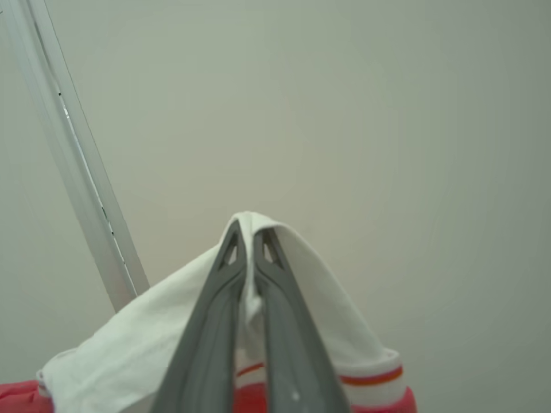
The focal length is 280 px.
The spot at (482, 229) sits 42 centimeters from the camera.
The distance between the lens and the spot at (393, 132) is 41 centimeters.
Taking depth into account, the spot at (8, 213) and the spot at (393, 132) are 66 centimeters apart.
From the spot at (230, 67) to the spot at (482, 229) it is 42 centimeters.
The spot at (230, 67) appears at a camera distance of 41 centimeters.
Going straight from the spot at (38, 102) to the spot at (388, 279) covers 63 centimeters.
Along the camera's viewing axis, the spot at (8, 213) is 45 centimeters out.
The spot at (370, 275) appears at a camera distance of 43 centimeters.
